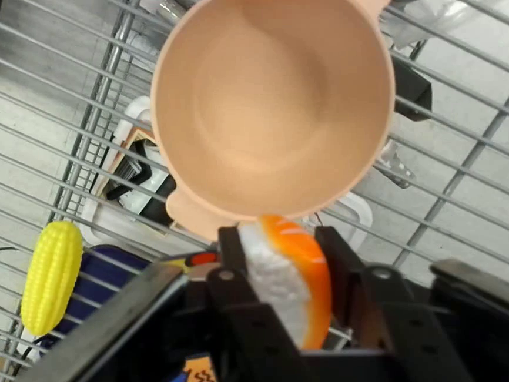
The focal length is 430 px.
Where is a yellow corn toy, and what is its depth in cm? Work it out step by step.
Location: (56, 257)
Opposite edges: (27, 271), (74, 285)
Size in pixels = √((74 - 27)² + (285 - 271)²) = 49 px
Actual size ≈ 3.1 cm
Distance = focal length × actual size / size in pixels = 430 × 3.1 / 49 = 27.2 cm
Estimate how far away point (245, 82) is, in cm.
25.3
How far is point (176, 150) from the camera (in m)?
0.234
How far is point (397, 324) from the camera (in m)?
0.097
